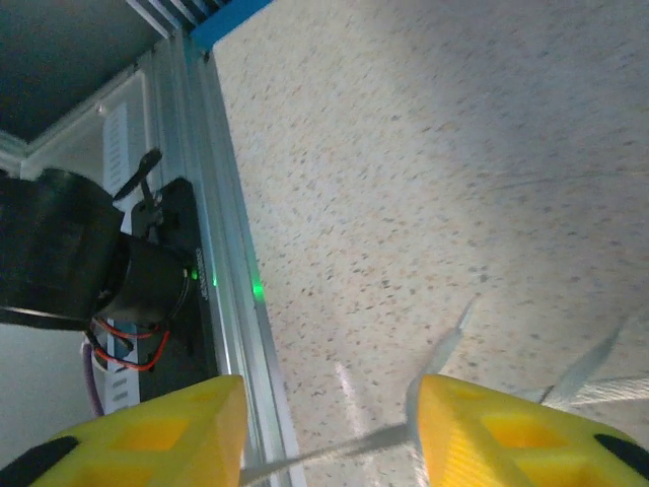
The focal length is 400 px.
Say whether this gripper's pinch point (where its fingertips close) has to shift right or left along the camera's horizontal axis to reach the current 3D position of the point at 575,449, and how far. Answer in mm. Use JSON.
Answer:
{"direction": "right", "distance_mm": 36}

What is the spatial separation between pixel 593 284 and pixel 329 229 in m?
0.16

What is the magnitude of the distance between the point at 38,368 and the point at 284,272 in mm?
288

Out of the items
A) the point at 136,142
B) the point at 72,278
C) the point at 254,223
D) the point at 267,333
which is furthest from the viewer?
the point at 136,142

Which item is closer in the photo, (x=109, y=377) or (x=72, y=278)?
(x=72, y=278)

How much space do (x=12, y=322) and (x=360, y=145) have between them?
233 millimetres

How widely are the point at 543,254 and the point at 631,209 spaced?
1.85 inches

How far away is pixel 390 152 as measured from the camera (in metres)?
0.28

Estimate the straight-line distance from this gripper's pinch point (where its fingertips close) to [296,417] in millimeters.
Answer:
173

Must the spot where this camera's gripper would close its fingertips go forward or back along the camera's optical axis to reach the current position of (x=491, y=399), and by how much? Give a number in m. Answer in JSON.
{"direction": "back", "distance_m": 0.017}

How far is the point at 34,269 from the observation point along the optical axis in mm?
198

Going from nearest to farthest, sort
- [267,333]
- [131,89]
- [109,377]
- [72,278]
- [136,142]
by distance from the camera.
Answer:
[72,278] < [267,333] < [109,377] < [136,142] < [131,89]

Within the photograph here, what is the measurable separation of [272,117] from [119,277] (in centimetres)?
18.0

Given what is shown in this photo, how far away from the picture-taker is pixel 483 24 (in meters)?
0.27

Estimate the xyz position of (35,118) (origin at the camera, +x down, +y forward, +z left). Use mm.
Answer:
(-167, 506, 374)

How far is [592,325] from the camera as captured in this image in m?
0.19

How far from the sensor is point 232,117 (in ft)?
1.19

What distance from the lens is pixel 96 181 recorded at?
0.44 meters

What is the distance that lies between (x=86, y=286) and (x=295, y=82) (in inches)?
9.06

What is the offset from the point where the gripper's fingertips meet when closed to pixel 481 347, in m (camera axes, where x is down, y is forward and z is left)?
(0.019, 0.121, -0.082)

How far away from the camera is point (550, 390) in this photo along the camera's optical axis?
0.19m

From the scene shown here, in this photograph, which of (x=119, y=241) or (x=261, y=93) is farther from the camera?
(x=261, y=93)

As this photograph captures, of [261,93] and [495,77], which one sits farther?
[261,93]

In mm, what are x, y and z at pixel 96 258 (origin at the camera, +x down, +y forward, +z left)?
(6, 221, 129)

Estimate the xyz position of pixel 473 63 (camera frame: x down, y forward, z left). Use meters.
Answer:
(-0.125, 0.268, -0.100)

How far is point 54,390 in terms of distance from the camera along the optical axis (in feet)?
1.20

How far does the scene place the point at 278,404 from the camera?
257 mm
